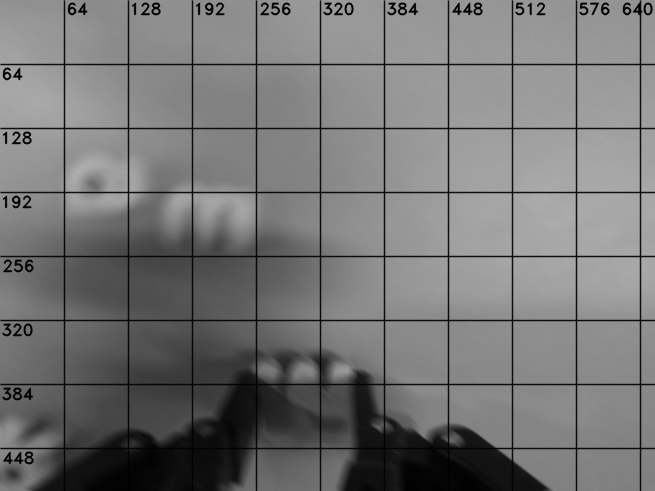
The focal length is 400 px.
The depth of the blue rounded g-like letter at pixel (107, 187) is 169 millimetres.
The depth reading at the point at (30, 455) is 170 millimetres.
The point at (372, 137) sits 167 millimetres from the camera.
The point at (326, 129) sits 168 millimetres from the camera.
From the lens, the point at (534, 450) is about 164 millimetres away.
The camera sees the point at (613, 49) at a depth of 160 millimetres.
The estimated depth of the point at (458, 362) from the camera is 165 millimetres.
